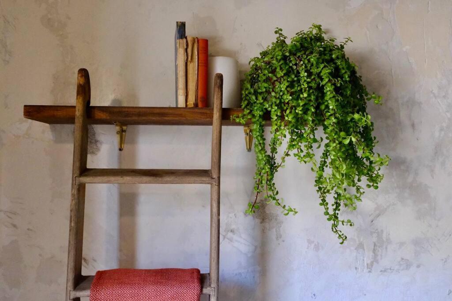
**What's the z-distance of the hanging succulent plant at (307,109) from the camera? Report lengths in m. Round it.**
1.17 metres

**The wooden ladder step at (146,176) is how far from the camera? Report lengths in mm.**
1151 millimetres

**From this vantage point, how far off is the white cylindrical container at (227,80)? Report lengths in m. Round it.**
1.29 metres

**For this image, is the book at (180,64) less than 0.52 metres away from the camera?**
no

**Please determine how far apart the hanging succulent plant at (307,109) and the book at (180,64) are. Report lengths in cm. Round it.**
35 centimetres

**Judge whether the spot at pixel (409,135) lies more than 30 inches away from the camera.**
yes

